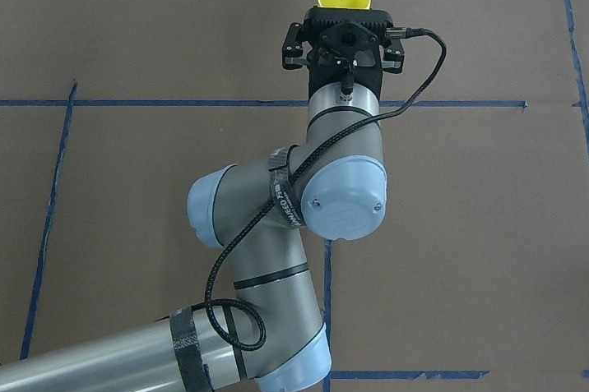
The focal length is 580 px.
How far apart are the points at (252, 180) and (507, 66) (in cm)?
54.9
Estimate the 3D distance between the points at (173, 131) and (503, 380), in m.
0.593
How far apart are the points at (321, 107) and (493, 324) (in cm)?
41.4
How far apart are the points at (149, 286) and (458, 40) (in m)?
0.607
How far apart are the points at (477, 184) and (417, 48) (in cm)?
24.6
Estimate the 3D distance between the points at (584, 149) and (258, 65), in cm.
52.2
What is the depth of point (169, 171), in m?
0.857
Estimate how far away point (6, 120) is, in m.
0.890
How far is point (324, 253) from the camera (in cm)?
81.4
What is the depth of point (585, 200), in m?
0.845
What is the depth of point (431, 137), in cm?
88.3
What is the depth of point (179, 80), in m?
0.908
